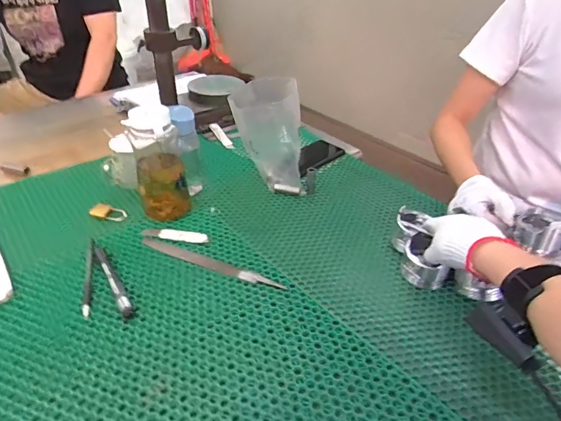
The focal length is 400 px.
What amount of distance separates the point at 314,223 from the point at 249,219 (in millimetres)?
111

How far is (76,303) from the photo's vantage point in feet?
1.706

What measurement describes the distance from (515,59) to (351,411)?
687 mm

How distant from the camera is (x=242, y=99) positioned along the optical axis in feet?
2.279

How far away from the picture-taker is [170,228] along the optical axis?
2.136 feet

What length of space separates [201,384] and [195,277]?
0.167 m

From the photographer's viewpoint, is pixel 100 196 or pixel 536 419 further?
pixel 100 196

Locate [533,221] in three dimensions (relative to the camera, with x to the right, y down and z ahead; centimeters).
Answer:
(38.7, 1.7, 61.5)

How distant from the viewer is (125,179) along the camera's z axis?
2.395ft

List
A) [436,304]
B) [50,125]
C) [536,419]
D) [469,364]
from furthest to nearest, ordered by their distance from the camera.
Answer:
[50,125] → [436,304] → [469,364] → [536,419]

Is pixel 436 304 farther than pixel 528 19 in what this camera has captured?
No

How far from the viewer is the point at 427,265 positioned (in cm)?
54.9

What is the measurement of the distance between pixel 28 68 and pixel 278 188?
0.990 meters

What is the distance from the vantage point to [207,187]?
756 millimetres

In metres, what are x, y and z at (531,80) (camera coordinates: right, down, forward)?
(0.459, -0.237, 0.735)

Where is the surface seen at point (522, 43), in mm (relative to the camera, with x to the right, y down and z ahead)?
(419, -289, 697)

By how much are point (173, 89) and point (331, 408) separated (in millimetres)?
757

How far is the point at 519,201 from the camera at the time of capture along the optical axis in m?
0.827

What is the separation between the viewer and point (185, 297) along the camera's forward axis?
533 mm

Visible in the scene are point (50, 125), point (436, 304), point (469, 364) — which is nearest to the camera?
point (469, 364)

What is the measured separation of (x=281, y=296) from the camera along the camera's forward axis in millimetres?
535

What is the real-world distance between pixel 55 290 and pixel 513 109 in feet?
2.828

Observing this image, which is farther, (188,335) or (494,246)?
(188,335)
